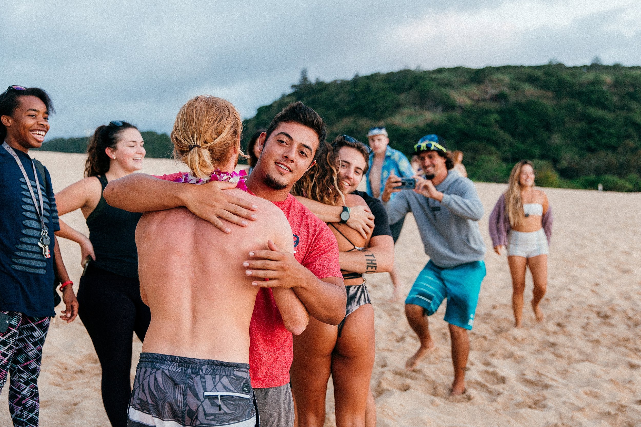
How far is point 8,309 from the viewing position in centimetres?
222

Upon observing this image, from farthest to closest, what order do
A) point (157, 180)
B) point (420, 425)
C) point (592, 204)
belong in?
point (592, 204) → point (420, 425) → point (157, 180)

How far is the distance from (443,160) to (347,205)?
1.85m

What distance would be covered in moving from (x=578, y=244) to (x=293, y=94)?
209ft

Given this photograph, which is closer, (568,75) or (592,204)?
(592,204)

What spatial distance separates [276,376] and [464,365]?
2.63 metres

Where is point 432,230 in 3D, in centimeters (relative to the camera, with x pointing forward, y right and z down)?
(413, 105, 16)

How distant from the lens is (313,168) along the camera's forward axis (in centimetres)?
263

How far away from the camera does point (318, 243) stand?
5.90ft

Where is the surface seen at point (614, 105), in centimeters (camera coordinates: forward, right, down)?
(4591, 3064, -1129)

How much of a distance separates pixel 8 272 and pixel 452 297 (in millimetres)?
3230

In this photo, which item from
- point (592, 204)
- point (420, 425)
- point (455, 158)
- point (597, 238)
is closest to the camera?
point (420, 425)

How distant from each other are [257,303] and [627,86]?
61.0 metres

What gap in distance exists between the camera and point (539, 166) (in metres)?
35.9

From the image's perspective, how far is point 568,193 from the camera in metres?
21.5

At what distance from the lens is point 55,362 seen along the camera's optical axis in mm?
4227

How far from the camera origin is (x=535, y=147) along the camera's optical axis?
4103 cm

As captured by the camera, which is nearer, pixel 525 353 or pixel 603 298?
pixel 525 353

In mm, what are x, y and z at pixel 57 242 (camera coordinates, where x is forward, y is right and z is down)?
(2627, -1566, 174)

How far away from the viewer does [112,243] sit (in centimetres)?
265

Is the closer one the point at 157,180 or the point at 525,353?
the point at 157,180

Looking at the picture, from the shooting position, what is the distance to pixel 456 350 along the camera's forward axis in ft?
12.5

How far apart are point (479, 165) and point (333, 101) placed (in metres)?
28.2
